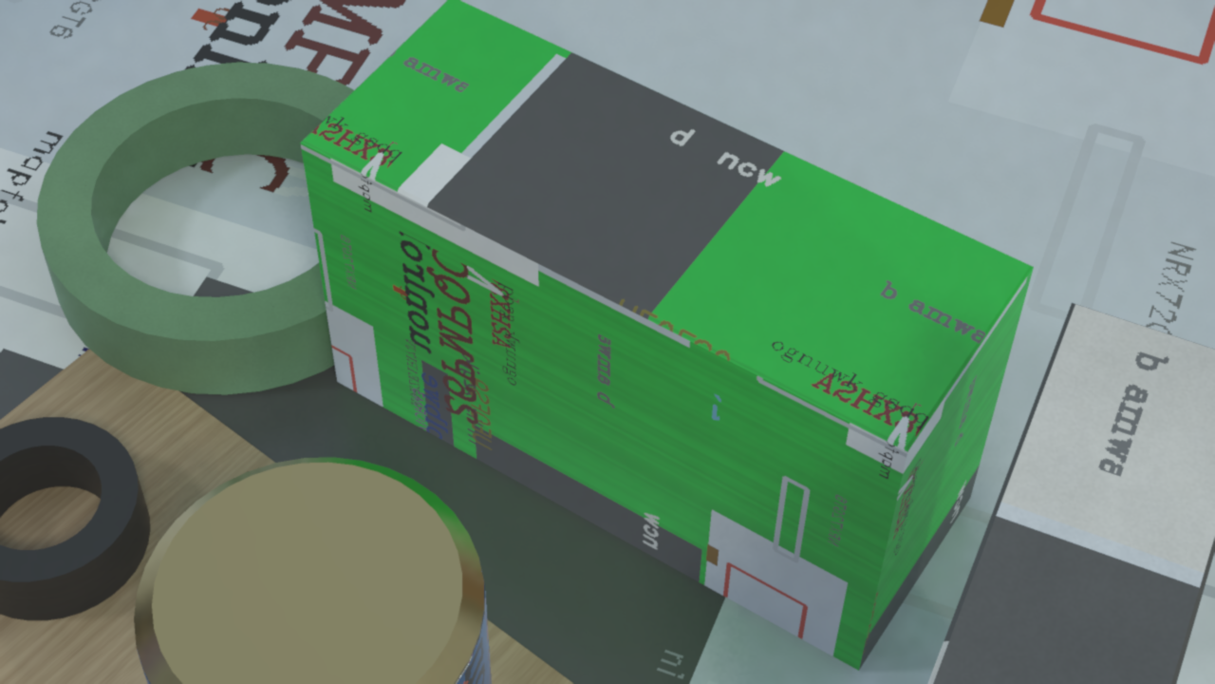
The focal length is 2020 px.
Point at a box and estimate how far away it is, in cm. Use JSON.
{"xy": [661, 321], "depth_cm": 45.3}
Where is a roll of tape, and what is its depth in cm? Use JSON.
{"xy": [136, 161], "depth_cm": 59.4}
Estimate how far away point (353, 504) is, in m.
0.39
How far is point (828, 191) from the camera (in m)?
0.48
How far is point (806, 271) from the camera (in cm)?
46.3
